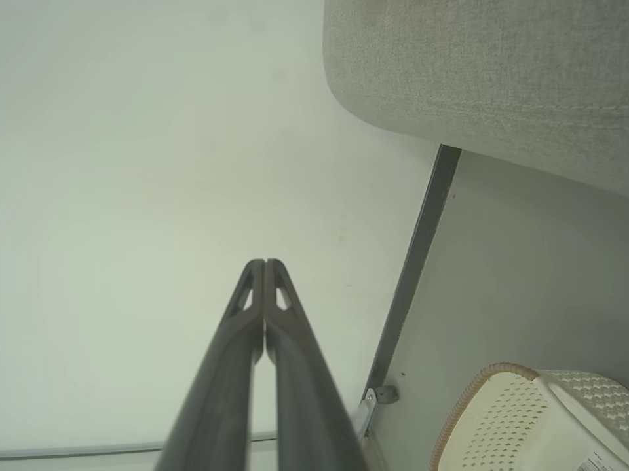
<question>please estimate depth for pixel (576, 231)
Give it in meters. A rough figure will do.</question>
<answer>0.48 m.</answer>
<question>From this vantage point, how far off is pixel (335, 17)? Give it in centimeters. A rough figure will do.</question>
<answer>38 cm.</answer>
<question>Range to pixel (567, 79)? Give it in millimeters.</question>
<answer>It's 151 mm away.</answer>
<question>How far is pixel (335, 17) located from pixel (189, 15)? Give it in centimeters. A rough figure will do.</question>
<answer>~23 cm</answer>
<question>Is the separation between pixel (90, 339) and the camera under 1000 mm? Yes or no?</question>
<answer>Yes.</answer>
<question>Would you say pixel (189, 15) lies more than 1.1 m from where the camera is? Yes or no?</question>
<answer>No.</answer>
